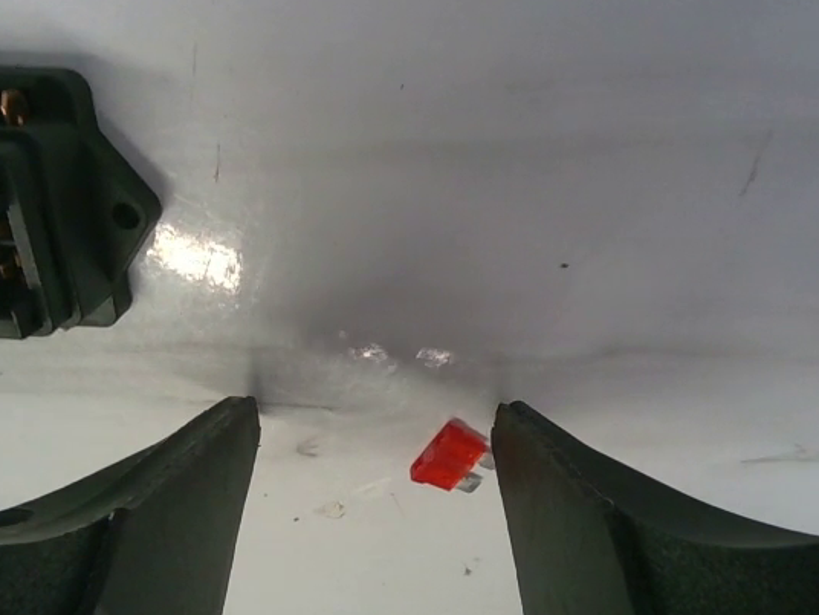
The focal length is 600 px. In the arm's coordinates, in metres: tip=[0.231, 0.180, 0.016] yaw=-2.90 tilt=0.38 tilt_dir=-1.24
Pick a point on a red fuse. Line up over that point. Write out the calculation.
Red fuse: pixel (448, 461)
Spot straight below the gripper: (365, 399)
Gap right in the image ≈ 0.022 m
Gap up in the image ≈ -0.019 m
Image right, in the arm's axes = (cos(yaw), sin(yaw)) = (cos(-2.90), sin(-2.90)) = (-0.971, -0.239)
Image up, in the arm's axes = (-sin(yaw), cos(yaw)) = (0.239, -0.971)
Move = gap right × image right + gap up × image up = 0.022 × (-0.971, -0.239) + (-0.019) × (0.239, -0.971) = (-0.026, 0.013) m
Goal = tip + move = (0.231, 0.180) + (-0.026, 0.013) = (0.205, 0.193) m
Length of the move = √((-0.026)² + 0.013²) = 0.029 m
Lined up before the move (within 0.02 m)? 0.029 ≥ 0.02, so no
